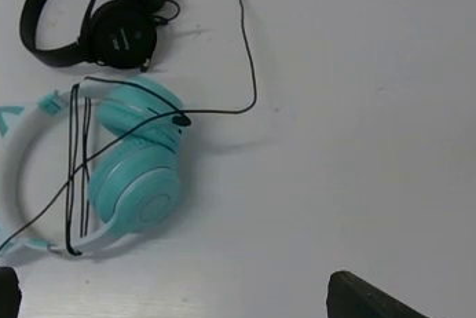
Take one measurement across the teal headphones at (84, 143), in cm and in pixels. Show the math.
Real size ≈ 17.1 cm
Endpoints: (83, 82), (87, 252)
Size in the image = √((87 - 83)² + (252 - 82)²) = 170 px
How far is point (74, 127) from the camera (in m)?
0.569
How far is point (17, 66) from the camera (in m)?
0.609
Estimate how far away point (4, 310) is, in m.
0.138
